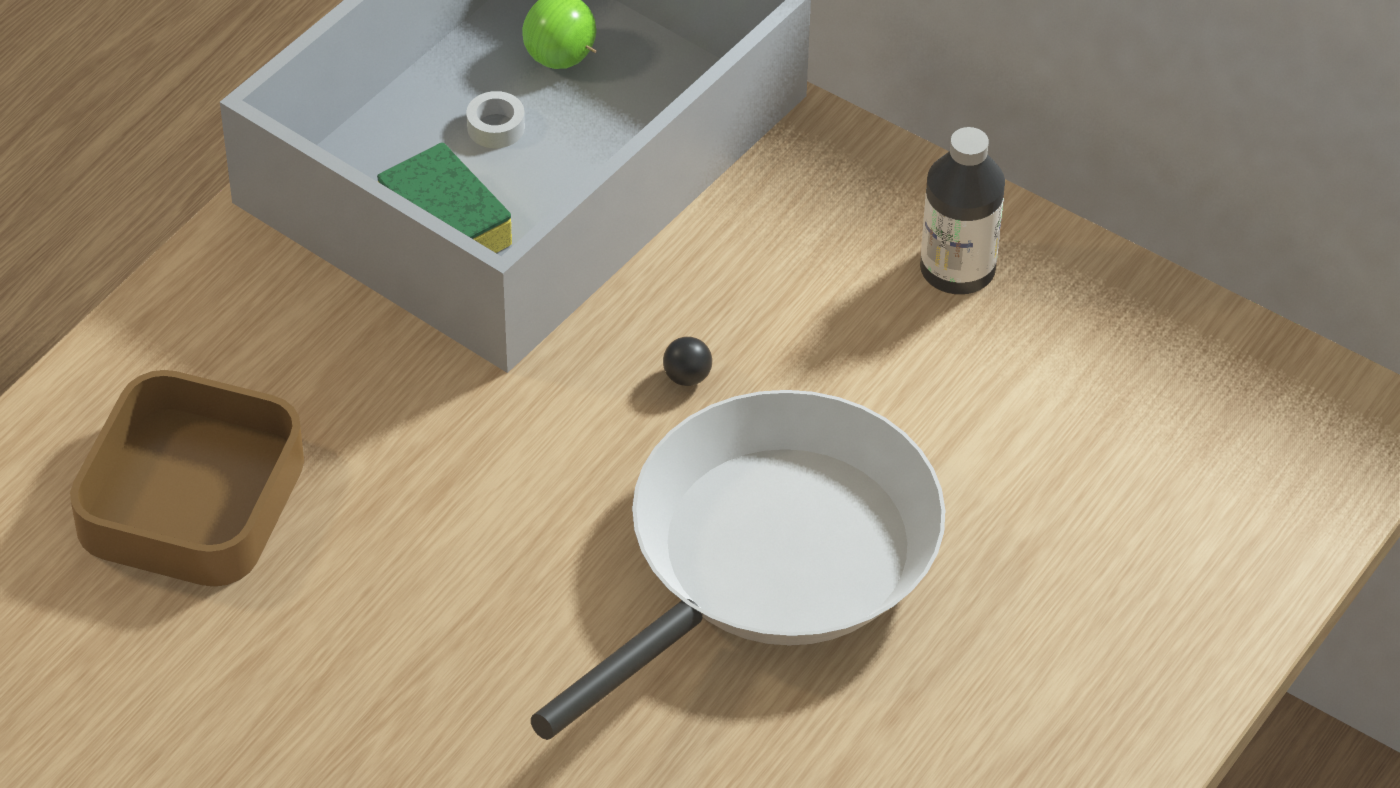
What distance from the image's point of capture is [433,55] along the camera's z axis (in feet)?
10.70

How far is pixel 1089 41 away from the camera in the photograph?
3.41m

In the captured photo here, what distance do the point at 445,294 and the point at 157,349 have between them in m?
0.24

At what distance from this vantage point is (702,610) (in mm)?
2826

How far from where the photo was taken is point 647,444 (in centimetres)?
298.7

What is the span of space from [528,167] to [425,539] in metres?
0.40

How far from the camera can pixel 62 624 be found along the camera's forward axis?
9.407 ft

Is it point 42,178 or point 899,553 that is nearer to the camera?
point 899,553

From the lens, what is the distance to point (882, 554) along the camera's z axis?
9.559 feet

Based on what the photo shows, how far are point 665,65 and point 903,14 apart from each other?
364 millimetres

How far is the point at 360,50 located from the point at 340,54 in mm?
28

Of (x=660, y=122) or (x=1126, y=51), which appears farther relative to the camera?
(x=1126, y=51)

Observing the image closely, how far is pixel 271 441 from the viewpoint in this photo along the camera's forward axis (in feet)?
9.78

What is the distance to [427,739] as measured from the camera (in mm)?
2802

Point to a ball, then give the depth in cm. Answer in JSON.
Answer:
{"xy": [687, 361], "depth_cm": 299.7}

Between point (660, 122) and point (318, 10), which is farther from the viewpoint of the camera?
point (318, 10)

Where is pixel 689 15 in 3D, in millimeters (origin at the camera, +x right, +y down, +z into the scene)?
(-9, -327, 3252)

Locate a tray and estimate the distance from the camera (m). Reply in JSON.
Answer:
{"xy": [188, 478], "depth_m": 2.956}

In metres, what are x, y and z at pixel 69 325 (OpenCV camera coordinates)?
(-0.699, -0.076, 4.175)
